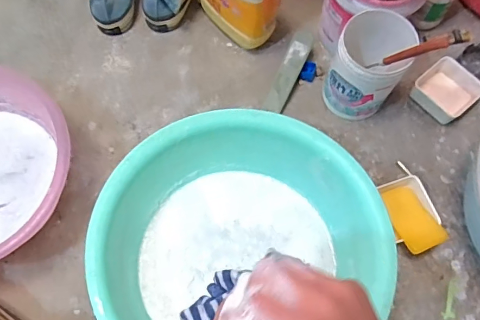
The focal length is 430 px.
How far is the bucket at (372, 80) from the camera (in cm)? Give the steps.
Endpoints: (391, 11), (348, 119)
Real size ≈ 18.4 cm
Size in the image = sqrt((391 - 348)^2 + (119 - 11)^2) = 116 px
Depth = focal length * real size / size in the image = 430 * 18.4 / 116 = 68.2 cm
